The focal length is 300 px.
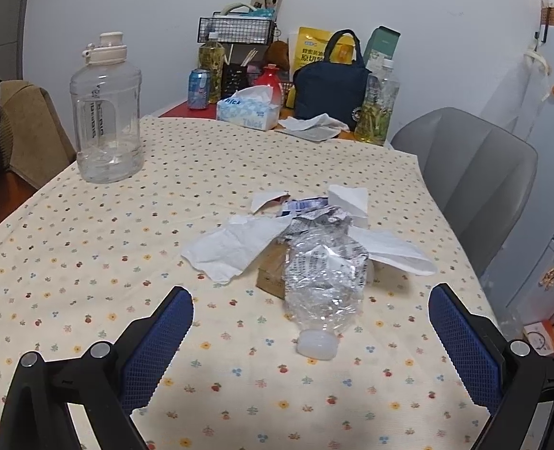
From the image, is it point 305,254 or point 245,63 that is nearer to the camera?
point 305,254

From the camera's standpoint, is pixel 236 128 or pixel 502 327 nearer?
pixel 236 128

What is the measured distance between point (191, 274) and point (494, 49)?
53.93 inches

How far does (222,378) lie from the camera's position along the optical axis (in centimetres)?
20.3

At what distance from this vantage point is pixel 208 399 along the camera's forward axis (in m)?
0.186

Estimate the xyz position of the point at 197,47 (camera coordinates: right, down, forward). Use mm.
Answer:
(-335, -686, 979)

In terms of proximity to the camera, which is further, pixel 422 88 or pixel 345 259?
pixel 422 88

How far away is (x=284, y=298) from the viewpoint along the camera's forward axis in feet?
0.912

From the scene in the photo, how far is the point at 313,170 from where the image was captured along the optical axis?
53.2 centimetres

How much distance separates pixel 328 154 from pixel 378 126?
19.9cm

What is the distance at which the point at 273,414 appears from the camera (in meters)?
0.183

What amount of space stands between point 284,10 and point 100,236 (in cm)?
101.1

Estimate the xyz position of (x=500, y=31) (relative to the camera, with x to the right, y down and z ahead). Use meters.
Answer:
(0.921, -0.810, 0.765)

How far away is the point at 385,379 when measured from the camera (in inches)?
8.32

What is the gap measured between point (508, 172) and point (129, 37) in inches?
57.17

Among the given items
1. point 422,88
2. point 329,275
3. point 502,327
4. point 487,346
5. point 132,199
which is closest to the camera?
point 487,346

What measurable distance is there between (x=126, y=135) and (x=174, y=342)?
407mm

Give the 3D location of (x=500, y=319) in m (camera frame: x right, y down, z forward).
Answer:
(0.857, 0.394, 0.867)

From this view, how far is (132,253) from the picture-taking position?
29.8 cm

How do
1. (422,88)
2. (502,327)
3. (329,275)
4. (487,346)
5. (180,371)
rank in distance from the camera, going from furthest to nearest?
(422,88) → (502,327) → (329,275) → (180,371) → (487,346)

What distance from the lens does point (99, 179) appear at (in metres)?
0.399

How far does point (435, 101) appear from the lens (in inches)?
39.48

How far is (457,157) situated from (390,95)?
11.24 inches
